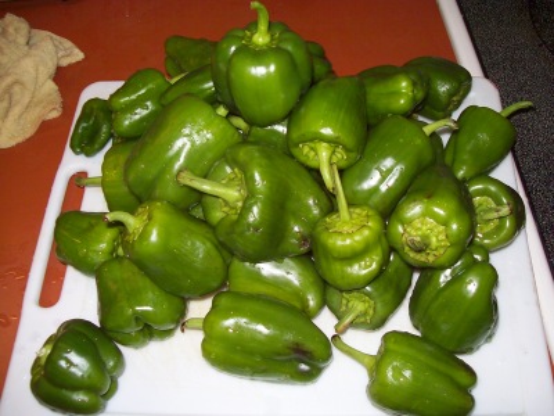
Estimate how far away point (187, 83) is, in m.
0.548
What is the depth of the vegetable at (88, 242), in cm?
49.7
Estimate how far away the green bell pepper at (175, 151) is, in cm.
48.0
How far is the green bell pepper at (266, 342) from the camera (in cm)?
45.3
